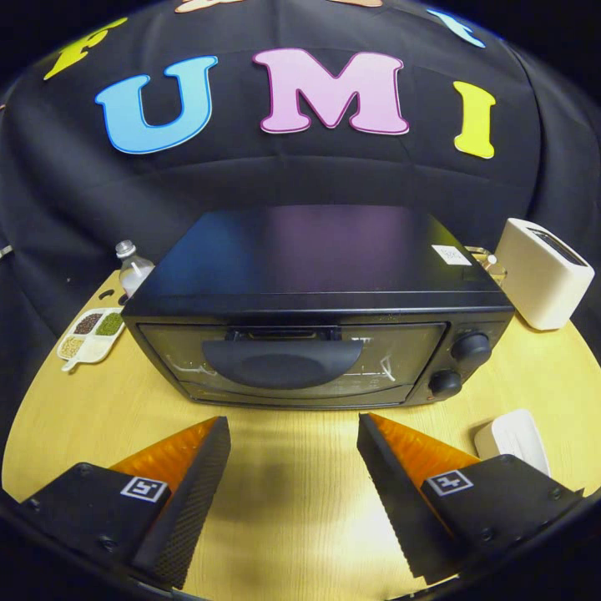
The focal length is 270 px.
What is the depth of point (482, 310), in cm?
15.7
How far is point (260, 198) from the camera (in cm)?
64.2
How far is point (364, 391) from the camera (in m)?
0.244
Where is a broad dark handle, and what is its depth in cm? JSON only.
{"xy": [264, 364], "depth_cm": 18.0}
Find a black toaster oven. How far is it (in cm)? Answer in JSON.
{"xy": [311, 305], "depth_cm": 17.1}
